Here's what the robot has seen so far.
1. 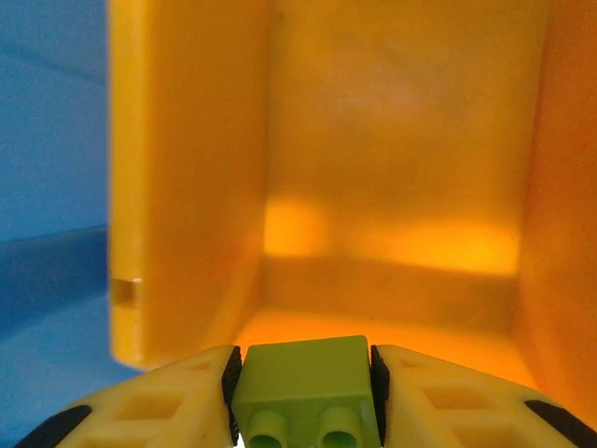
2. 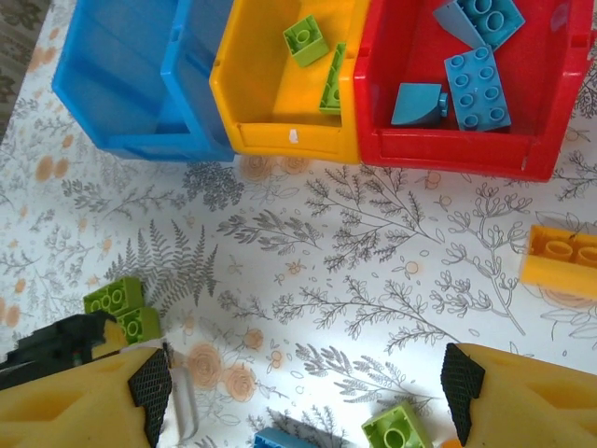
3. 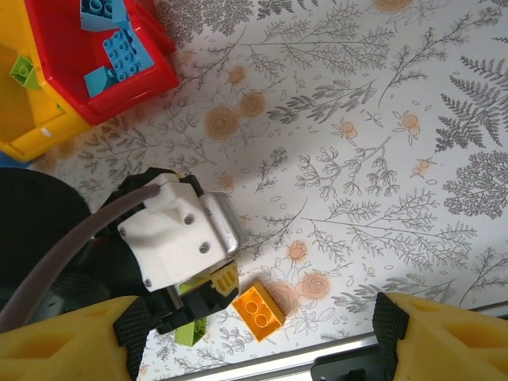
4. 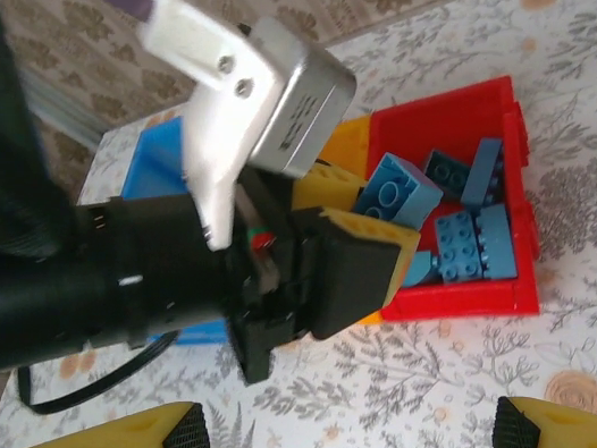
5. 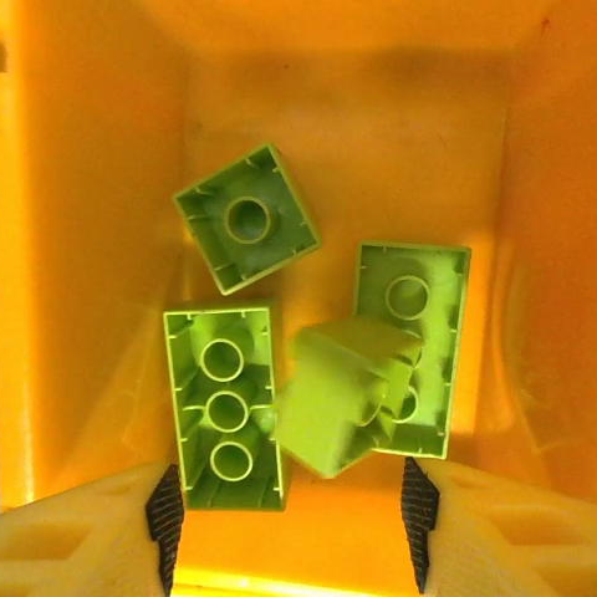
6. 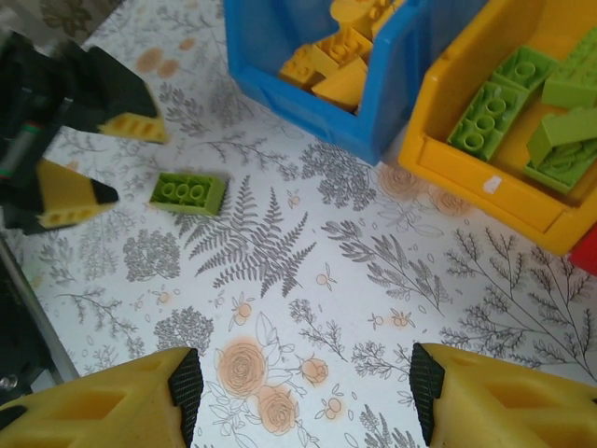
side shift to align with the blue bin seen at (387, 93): right by 5 cm
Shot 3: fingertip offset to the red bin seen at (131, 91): left by 14 cm, up by 3 cm, forward by 28 cm
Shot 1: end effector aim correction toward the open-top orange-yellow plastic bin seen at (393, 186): right by 3 cm, up by 3 cm
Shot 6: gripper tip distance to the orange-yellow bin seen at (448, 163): 19 cm
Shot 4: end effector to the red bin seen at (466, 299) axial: 21 cm
